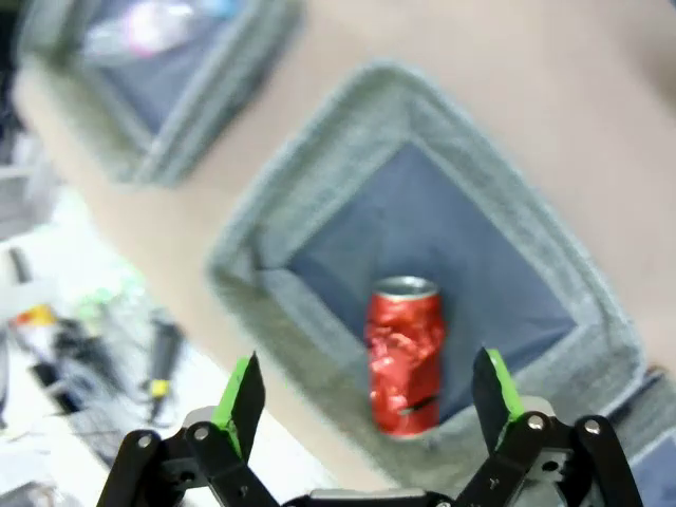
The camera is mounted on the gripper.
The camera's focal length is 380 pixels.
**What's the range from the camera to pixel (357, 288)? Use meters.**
0.326 meters

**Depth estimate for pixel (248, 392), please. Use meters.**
0.123 meters

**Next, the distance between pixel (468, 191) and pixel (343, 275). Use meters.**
0.124 meters

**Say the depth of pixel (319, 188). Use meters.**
0.308 meters

